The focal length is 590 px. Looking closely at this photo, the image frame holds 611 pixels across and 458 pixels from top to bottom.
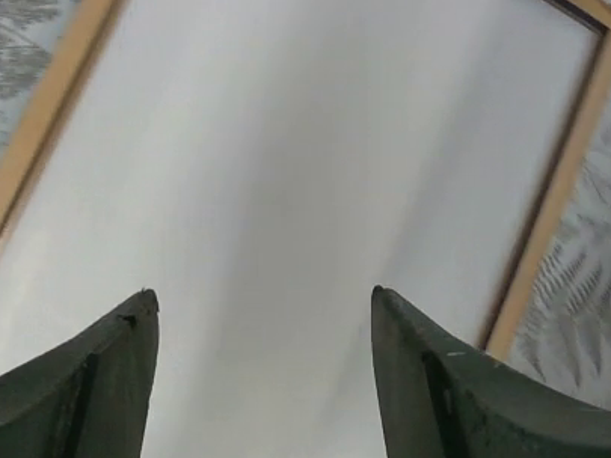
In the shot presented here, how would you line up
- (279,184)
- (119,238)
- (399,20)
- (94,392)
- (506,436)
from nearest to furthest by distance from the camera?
(506,436), (94,392), (119,238), (279,184), (399,20)

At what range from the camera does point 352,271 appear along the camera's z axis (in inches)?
15.41

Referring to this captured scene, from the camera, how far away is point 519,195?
0.425 metres

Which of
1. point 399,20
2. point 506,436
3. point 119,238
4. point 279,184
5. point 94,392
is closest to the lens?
point 506,436

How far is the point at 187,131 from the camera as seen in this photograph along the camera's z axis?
0.361m

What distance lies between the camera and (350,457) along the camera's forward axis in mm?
389

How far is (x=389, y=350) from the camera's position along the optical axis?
0.126 metres

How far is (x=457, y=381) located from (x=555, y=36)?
16.17 inches

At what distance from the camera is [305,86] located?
383 millimetres

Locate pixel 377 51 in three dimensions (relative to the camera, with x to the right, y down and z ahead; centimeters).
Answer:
(4.8, -11.8, 39.8)

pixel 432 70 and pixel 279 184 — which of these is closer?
pixel 279 184

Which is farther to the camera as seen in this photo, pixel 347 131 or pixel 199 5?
pixel 347 131

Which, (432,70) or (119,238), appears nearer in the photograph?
(119,238)

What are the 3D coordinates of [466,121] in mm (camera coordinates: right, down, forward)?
(111, -75, 416)

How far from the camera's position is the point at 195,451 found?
0.360 m

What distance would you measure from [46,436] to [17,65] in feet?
1.042

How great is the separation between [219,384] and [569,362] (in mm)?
257

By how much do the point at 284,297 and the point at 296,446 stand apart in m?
0.097

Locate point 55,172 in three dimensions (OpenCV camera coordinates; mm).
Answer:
(-147, -33, 338)

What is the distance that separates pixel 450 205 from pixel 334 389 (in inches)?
5.81

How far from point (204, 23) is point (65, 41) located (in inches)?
3.36

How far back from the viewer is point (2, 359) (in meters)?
0.329

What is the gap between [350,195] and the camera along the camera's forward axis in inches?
15.42
